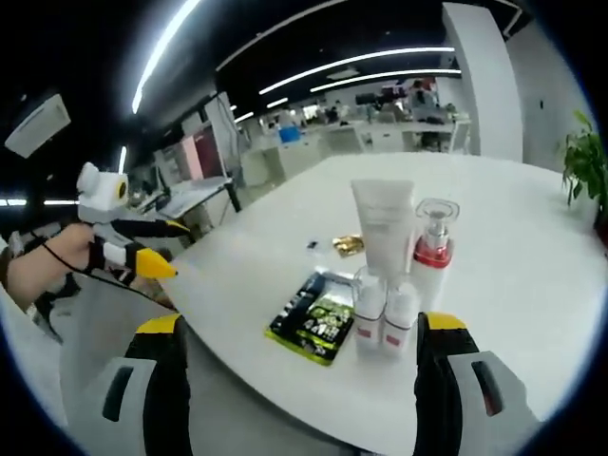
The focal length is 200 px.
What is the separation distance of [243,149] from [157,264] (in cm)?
411.4

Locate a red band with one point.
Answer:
[432,254]

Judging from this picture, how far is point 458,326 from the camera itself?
2.58 inches

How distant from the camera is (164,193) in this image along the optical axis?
4.253 feet

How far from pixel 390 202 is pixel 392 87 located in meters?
4.676

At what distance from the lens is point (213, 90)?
1.491 ft

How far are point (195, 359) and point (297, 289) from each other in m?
0.219

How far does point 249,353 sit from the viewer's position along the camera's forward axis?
0.243 metres

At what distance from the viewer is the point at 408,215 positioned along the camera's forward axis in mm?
161

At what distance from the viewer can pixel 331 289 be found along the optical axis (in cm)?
31.5

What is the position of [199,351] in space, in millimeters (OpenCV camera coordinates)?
(-165, 200, 257)

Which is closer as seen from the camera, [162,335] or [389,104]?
[162,335]

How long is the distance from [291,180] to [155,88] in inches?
33.18

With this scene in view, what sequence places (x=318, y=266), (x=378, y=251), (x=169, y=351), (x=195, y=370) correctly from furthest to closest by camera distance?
(x=318, y=266) > (x=195, y=370) > (x=378, y=251) > (x=169, y=351)

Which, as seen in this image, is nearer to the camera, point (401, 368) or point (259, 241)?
point (401, 368)

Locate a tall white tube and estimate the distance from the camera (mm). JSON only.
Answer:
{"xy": [383, 228], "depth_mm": 180}

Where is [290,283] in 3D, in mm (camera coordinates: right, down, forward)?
(-18, 99, 356)

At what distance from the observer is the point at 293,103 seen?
166.80 inches

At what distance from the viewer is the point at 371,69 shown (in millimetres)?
3148
